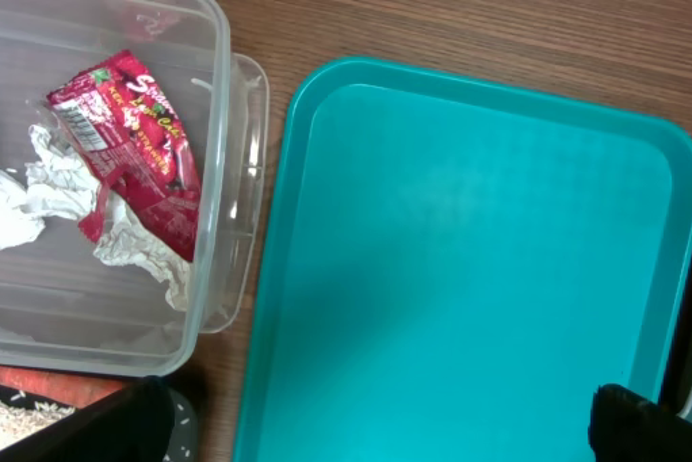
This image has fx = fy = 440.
Relative to the jaws and in their own frame, the red wrapper at (113, 109) is 16.7 cm to the left, 2.9 cm up and 20.9 cm forward.
